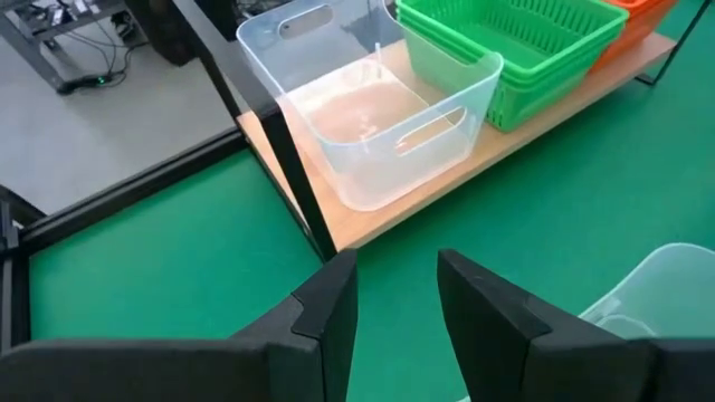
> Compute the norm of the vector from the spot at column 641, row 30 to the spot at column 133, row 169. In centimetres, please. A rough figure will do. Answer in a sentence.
The straight-line distance between the spot at column 641, row 30 and the spot at column 133, row 169 is 199 centimetres.
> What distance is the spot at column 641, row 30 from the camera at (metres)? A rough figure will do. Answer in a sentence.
The spot at column 641, row 30 has a depth from the camera of 0.33 metres.
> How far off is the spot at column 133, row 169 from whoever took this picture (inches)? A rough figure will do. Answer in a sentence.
In this image, the depth of the spot at column 133, row 169 is roughly 70 inches.
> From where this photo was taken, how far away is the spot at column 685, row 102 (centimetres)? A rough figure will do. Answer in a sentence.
Looking through the camera, the spot at column 685, row 102 is about 37 centimetres away.
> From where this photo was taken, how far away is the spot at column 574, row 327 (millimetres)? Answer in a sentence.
Measured from the camera, the spot at column 574, row 327 is 60 millimetres away.
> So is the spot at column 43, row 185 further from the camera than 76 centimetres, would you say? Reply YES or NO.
YES.
